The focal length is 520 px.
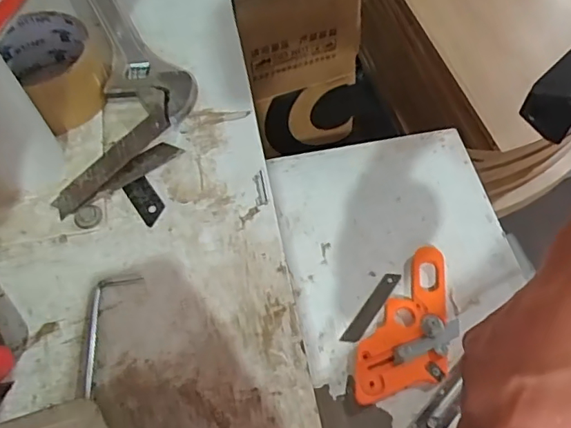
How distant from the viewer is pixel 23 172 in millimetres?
354

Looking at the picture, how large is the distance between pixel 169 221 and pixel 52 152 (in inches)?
3.86

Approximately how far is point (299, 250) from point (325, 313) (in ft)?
0.27

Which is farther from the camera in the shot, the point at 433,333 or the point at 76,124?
the point at 433,333

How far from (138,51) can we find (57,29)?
59mm

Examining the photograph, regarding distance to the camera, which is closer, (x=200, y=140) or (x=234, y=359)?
(x=234, y=359)

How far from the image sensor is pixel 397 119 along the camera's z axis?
109.5 centimetres

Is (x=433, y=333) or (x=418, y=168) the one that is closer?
(x=433, y=333)

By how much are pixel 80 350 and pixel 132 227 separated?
0.08 m

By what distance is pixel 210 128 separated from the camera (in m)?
0.39

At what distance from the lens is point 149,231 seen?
0.35 m

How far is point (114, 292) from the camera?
1.078ft

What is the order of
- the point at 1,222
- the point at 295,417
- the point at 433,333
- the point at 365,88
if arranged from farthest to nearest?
the point at 365,88 > the point at 433,333 > the point at 1,222 > the point at 295,417

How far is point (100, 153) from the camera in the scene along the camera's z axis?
0.38 meters

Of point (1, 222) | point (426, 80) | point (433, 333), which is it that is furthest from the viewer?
point (426, 80)

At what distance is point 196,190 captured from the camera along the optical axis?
0.36 metres

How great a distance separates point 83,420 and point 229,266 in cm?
16.5

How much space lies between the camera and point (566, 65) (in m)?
0.29

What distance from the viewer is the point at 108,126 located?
39.5 centimetres

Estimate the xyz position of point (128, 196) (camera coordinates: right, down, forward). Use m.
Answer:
(-0.109, -0.012, 0.364)

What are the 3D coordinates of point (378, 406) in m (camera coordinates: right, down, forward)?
(0.094, 0.194, 0.515)

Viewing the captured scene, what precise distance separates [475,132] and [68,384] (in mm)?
1025

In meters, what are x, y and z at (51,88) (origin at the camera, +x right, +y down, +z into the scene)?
(-0.160, -0.086, 0.362)
